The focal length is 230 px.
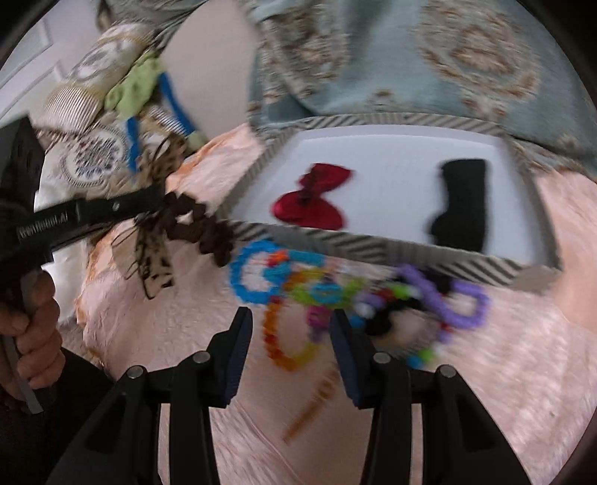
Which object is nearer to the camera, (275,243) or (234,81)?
(275,243)

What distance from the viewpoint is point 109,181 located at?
526 millimetres

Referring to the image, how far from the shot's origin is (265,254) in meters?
0.218

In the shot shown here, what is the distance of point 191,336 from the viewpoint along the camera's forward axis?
0.183 m

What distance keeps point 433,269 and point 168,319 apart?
0.240 m

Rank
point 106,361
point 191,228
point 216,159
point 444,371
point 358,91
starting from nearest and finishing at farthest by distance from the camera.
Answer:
1. point 444,371
2. point 191,228
3. point 106,361
4. point 358,91
5. point 216,159

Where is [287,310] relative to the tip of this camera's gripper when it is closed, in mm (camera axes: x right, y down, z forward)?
(-2, 6, 45)

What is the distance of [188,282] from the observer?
228 millimetres

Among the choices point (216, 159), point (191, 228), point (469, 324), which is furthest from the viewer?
point (216, 159)

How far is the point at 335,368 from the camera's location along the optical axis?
0.437ft

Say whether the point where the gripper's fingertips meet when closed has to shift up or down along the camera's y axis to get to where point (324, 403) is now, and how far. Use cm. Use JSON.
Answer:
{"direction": "down", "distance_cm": 5.5}

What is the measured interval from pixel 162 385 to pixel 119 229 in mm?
559

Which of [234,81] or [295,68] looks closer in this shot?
[295,68]

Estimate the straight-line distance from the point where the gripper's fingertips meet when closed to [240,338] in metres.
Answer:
0.040

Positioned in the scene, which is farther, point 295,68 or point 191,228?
point 295,68

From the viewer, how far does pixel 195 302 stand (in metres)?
0.208

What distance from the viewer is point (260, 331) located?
0.169 m

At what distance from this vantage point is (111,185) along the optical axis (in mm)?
532

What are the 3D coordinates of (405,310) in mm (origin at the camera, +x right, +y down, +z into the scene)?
(80, 38, 139)

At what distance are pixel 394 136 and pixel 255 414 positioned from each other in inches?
13.93

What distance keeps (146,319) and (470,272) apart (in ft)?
1.001

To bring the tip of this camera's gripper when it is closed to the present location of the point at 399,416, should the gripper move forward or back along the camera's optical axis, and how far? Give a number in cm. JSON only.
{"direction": "back", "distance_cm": 8.2}

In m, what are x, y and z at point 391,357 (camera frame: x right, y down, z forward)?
(0.039, 0.039, 0.074)

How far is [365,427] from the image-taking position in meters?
0.099

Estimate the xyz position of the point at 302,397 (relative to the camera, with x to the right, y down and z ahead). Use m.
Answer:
(0.009, 0.091, 0.125)

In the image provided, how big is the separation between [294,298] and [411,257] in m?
0.094

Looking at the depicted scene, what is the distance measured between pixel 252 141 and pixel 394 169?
34.0 centimetres
